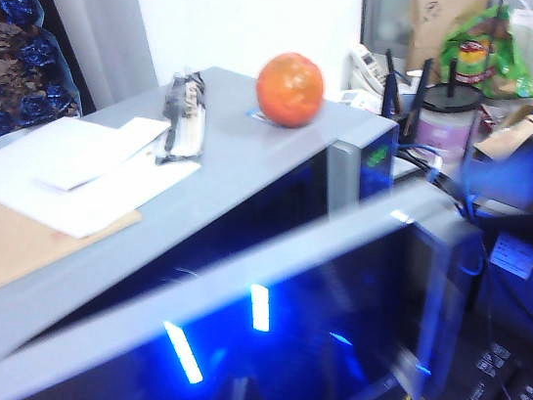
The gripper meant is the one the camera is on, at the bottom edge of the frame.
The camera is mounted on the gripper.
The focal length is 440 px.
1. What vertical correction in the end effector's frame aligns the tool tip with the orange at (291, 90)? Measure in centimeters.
You'd move 3.9 cm down.
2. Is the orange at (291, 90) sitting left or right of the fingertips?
The answer is right.
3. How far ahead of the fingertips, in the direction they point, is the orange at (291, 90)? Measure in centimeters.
Approximately 39.4 cm.
